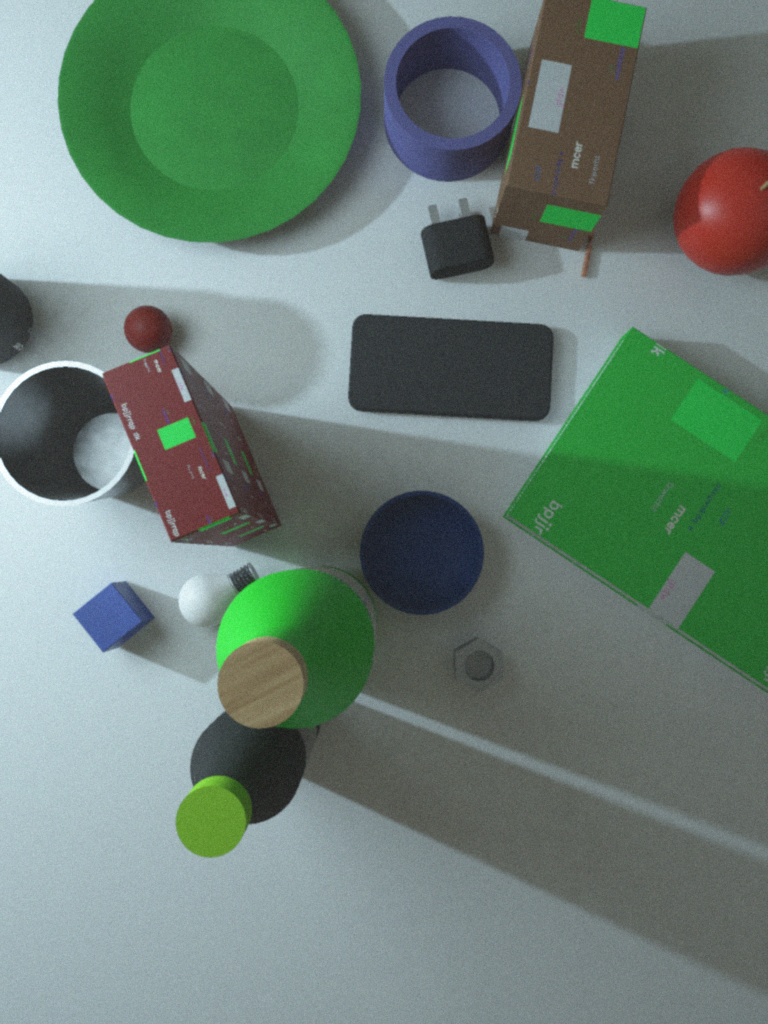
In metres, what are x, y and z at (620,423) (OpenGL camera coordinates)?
(0.160, 0.060, -0.575)

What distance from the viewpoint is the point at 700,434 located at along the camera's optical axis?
0.57 meters

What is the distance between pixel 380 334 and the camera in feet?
1.96

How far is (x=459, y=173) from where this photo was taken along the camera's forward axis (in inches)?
23.62

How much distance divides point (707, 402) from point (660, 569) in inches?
4.64

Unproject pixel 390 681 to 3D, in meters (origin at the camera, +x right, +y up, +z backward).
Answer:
(0.005, -0.118, -0.593)

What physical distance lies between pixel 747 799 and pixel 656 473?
236 mm

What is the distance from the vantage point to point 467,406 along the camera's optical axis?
0.59 meters

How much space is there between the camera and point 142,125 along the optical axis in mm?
610

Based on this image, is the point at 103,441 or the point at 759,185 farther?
the point at 103,441

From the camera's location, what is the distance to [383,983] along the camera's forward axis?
58.2 centimetres

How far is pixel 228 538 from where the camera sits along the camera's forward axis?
0.53m

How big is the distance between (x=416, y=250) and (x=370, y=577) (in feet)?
0.78

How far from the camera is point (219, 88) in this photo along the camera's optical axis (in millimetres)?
611

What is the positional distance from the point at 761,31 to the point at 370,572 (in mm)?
484

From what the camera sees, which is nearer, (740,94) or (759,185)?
(759,185)
